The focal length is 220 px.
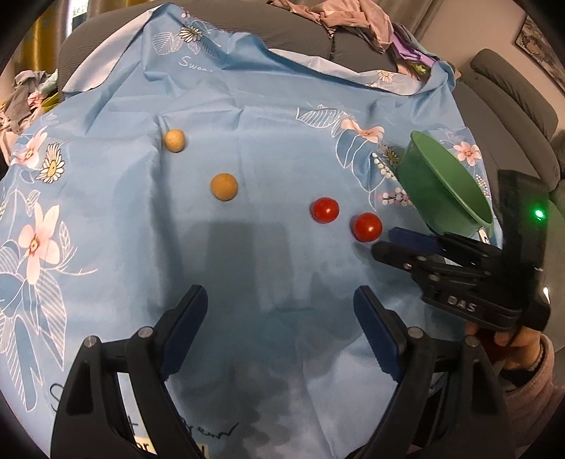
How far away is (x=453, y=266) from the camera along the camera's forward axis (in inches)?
4.84

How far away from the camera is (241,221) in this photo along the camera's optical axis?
0.645ft

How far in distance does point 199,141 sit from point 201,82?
131 mm

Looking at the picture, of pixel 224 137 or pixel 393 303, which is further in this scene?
pixel 224 137

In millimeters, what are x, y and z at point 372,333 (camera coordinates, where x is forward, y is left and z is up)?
(84, -40, -46)

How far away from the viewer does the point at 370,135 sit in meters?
0.311

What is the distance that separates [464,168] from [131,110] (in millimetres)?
604

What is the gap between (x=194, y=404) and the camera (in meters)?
0.091

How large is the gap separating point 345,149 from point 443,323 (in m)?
0.274

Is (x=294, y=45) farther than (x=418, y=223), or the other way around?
(x=294, y=45)

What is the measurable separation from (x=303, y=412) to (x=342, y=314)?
88 mm

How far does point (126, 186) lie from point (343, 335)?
230mm

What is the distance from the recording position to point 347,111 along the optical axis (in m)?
0.381

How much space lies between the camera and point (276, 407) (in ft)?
0.354

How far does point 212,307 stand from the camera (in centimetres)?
14.9

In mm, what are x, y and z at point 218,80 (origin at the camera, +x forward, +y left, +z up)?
(326, 123, 287)

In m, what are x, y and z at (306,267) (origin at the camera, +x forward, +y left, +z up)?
(0.189, -0.020, -0.032)

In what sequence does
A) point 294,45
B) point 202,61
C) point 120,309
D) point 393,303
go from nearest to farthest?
point 120,309 → point 393,303 → point 202,61 → point 294,45

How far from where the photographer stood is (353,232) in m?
0.220

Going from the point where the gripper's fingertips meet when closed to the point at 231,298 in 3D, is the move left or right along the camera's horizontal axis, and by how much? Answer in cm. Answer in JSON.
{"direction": "left", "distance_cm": 4.0}

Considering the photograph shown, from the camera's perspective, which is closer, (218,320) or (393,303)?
(218,320)

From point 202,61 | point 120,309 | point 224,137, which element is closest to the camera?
point 120,309

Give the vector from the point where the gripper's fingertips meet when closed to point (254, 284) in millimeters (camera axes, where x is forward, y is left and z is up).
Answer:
(37, 23, -8)

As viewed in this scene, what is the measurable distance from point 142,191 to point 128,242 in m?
0.043

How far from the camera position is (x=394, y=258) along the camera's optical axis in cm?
16.2

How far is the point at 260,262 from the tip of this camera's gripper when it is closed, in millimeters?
54

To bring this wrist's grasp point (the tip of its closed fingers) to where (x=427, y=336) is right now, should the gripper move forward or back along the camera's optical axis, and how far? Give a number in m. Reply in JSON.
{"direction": "back", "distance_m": 0.067}
